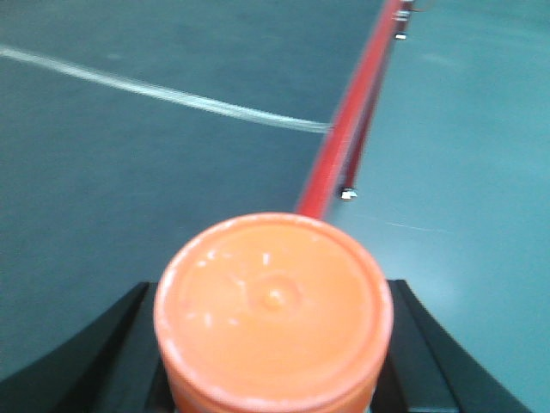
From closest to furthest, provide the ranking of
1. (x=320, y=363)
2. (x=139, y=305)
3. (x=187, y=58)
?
(x=320, y=363), (x=139, y=305), (x=187, y=58)

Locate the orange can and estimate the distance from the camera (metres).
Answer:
[273,311], 0.089 metres

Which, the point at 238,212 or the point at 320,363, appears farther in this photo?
the point at 238,212

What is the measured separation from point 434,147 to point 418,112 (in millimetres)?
262

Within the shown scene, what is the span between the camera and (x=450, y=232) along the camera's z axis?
1577mm

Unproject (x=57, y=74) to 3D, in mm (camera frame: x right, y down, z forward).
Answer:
(-378, -203, 783)

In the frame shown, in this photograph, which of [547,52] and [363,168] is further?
[547,52]

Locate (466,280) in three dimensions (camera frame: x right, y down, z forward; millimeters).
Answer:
(679, 318, 1442)

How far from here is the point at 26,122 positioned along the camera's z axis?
66.6 centimetres

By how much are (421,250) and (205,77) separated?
1.08 metres

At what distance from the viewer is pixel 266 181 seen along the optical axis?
1.939 feet

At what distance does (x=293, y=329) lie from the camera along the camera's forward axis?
8.7 cm

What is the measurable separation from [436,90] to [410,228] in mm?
957

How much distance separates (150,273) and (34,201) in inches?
7.84

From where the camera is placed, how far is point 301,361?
0.08 meters

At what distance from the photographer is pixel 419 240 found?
155.8cm

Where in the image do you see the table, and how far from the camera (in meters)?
[130,172], 0.602 meters

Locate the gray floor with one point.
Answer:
[464,129]

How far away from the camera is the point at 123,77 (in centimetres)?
86.1

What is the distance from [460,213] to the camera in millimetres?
1639
